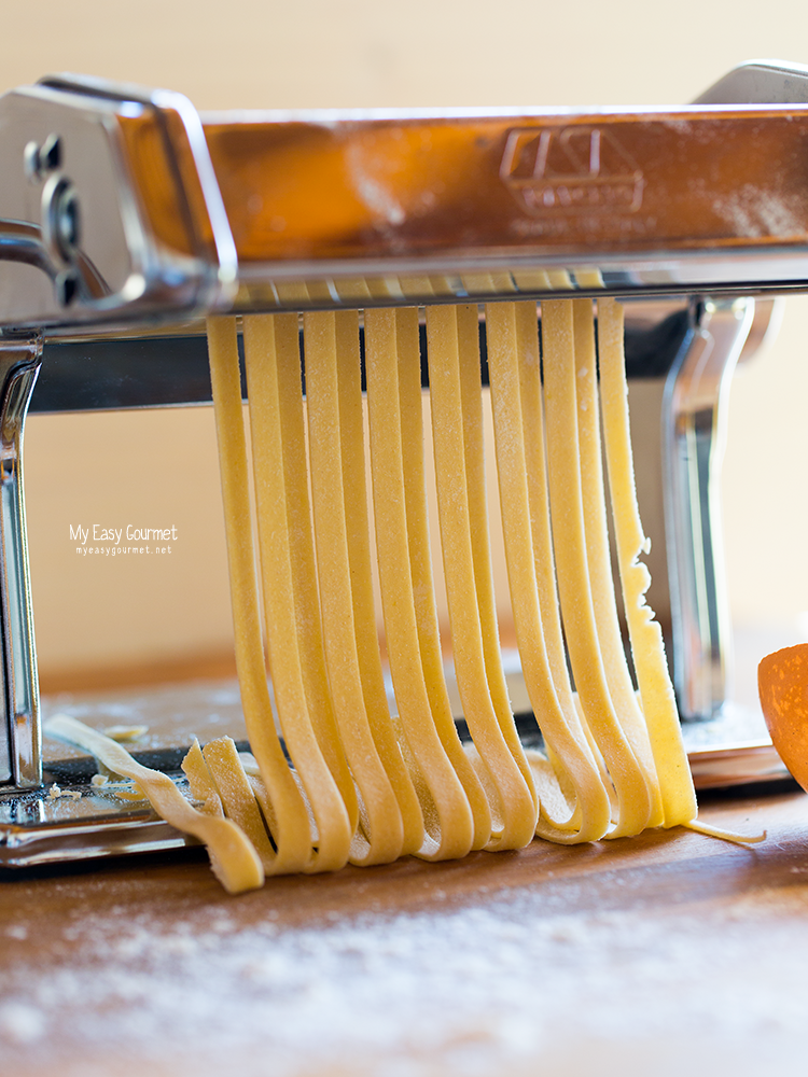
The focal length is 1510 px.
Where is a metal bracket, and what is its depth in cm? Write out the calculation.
Pixel: (698, 500)
Edges: (692, 716), (708, 299)
Size in the image = √((708 - 692)² + (716 - 299)²) = 417 px
Actual size ≈ 11.0 cm
Distance from the camera = focal length · actual size / size in the image = 1510 · 11.0 / 417 = 39.8 cm
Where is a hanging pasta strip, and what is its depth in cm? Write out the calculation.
Pixel: (279, 569)
Edges: (262, 315), (322, 870)
Size in the image = √((322 - 262)² + (870 - 315)²) = 558 px
Actual size ≈ 12.4 cm
Distance from the camera = focal length · actual size / size in the image = 1510 · 12.4 / 558 = 33.6 cm
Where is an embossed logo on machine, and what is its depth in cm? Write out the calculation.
Pixel: (571, 171)
Edges: (502, 161), (644, 184)
Size in the image = √((644 - 502)² + (184 - 161)²) = 144 px
Actual size ≈ 2.8 cm
Distance from the camera = focal length · actual size / size in the image = 1510 · 2.8 / 144 = 29.4 cm
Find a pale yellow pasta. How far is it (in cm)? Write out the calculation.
Pixel: (332, 586)
Edges: (405, 280), (457, 853)
Size in the image = √((457 - 405)² + (853 - 280)²) = 575 px
Actual size ≈ 13.1 cm
Distance from the camera = focal length · actual size / size in the image = 1510 · 13.1 / 575 = 34.4 cm
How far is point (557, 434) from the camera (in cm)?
34.9
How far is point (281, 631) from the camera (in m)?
0.334
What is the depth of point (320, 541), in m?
0.338
